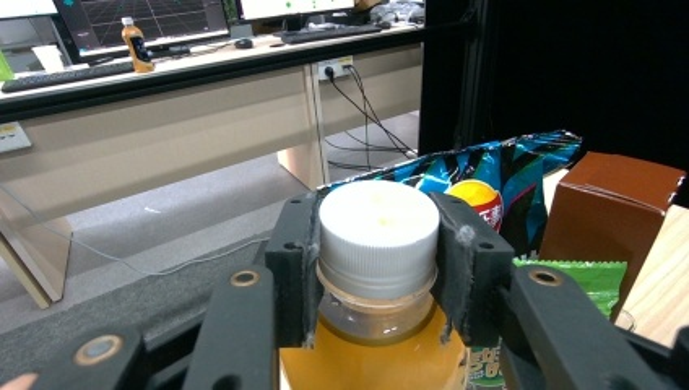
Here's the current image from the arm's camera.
Input: how far away is pixel (72, 312) from the camera in this shot
Answer in centimetres. Just the number.
Output: 126.9
Input: Range to the cap at (377, 220) (centimetres)? Just the number.
Output: 7.6
Input: Say whether pixel (441, 153) is located less than 12 centimeters from the camera that shot this.
Output: No.
Input: Is pixel (603, 156) at less than 50 centimeters from the camera?
Output: Yes.
